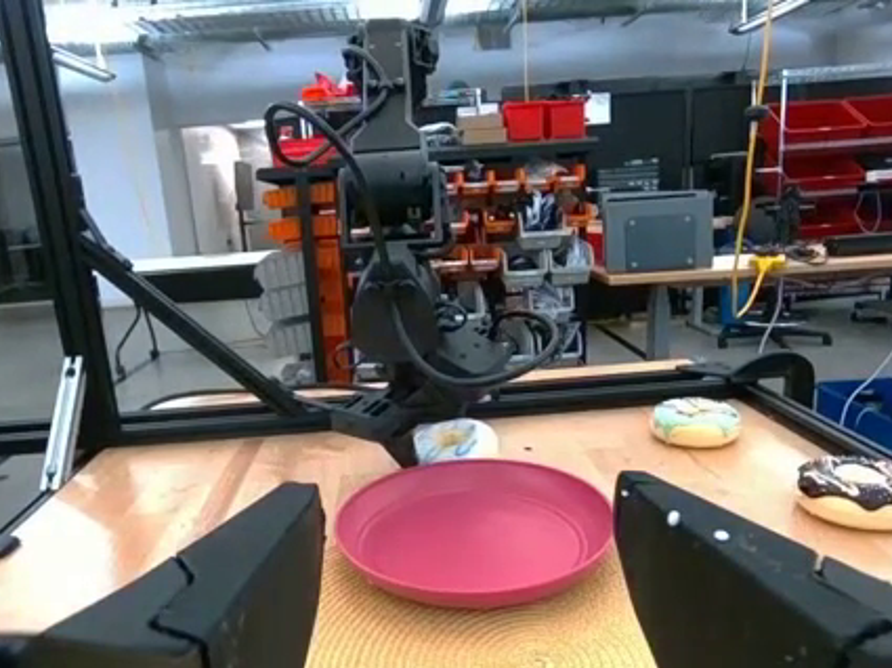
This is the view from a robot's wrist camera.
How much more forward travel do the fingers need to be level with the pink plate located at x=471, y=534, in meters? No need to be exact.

0.32

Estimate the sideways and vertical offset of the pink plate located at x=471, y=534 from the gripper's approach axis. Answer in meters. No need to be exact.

0.03 right and 0.22 down

